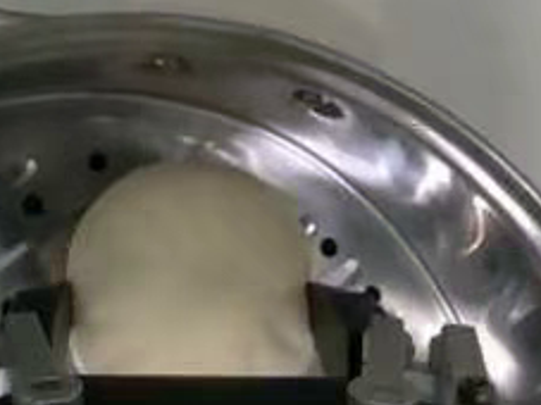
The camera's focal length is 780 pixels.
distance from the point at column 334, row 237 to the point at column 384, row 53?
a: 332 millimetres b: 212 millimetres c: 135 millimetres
b
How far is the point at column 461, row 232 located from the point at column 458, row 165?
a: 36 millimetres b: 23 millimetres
b
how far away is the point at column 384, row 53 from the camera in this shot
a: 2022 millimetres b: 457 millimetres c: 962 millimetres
b
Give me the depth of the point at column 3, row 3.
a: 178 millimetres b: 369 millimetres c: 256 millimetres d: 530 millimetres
b
